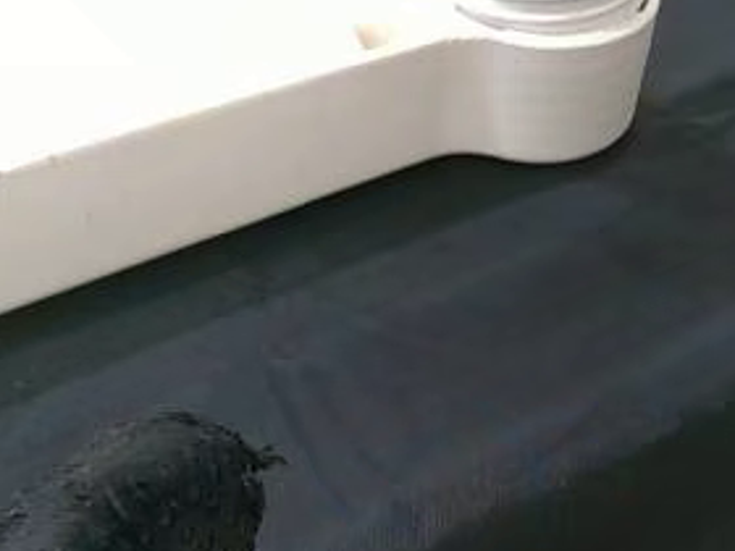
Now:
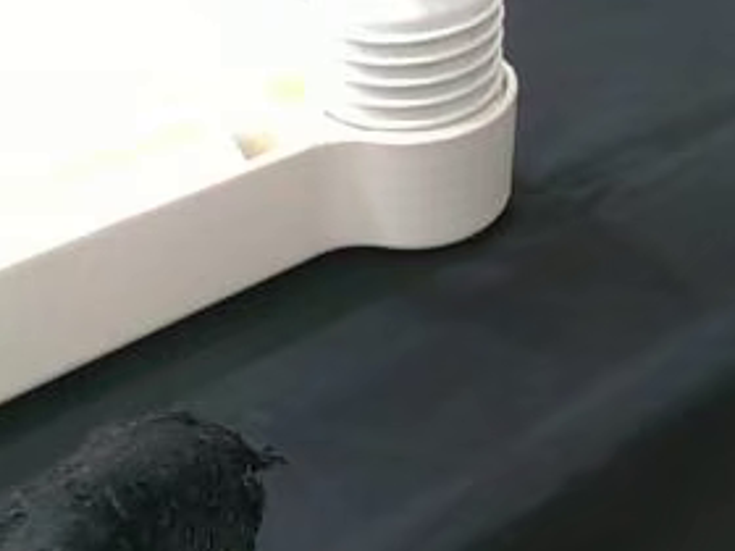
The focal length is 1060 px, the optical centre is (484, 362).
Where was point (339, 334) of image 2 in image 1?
[447, 243]
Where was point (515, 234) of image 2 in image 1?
[636, 158]
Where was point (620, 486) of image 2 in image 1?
[732, 431]
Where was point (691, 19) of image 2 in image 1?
out of view
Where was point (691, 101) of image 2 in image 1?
out of view
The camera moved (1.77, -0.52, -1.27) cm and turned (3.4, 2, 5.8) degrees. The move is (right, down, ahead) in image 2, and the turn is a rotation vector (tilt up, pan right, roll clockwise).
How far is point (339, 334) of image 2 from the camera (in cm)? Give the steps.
Same point in image 1: (447, 243)
Lens distortion: small
With the camera's turn undone = (447, 243) rotated by (-3.4, -2, -5.8) degrees = (402, 312)
Parallax in x = 402 - 339 = 63 px
Pixels from centre = 402 - 484 = -82 px
Depth = (focal length * move right - pixels from centre * move ahead) / parallax = (1060 * 1.77 - (-82) * (-1.27)) / 63 = (1876.2 - 104.14) / 63 = 1772.06 / 63 = 28.1 cm
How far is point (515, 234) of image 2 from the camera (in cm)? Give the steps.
Same point in image 1: (636, 158)
Lens distortion: small
With the camera's turn undone = (636, 158) rotated by (-3.4, -2, -5.8) degrees = (579, 211)
Parallax in x = 579 - 515 = 64 px
Pixels from centre = 579 - 484 = 95 px
Depth = (focal length * move right - pixels from centre * move ahead) / parallax = (1060 * 1.77 - 95 * (-1.27)) / 64 = (1876.2 - (-120.65)) / 64 = 1996.85 / 64 = 31.2 cm
